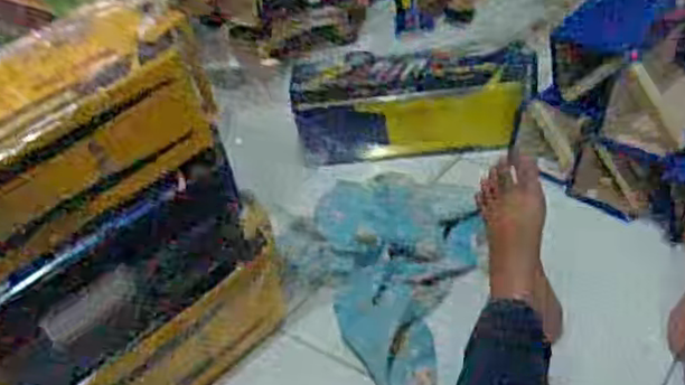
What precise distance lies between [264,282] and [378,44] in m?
0.792

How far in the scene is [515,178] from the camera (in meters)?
0.834

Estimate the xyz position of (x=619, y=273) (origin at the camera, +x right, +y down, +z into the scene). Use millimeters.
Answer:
(372, 110, 1002)

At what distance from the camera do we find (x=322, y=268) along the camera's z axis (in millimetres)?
918

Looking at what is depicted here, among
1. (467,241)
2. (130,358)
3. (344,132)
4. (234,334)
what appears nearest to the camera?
(130,358)

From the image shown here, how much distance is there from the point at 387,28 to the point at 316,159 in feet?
1.648

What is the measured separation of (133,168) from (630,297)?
2.143ft

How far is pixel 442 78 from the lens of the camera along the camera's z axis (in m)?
1.131

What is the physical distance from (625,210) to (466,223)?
0.221 meters

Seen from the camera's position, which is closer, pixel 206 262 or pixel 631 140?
pixel 206 262

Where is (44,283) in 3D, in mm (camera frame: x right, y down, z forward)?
(-250, 76, 685)

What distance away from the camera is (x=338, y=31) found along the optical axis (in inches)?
57.95

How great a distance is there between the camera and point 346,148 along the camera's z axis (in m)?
1.142

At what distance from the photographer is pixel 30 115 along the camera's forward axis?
663mm

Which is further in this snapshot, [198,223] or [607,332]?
[607,332]

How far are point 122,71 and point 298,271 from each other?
338 mm

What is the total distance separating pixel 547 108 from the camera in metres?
1.045

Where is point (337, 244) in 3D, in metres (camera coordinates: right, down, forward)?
(-0.005, 0.062, 0.935)

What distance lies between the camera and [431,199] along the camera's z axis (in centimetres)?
96.5

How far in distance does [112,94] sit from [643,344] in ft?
2.358

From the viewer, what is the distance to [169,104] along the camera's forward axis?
732 millimetres

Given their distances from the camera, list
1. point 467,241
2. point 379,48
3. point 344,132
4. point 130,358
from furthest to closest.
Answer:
point 379,48, point 344,132, point 467,241, point 130,358

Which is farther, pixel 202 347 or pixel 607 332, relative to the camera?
pixel 607 332
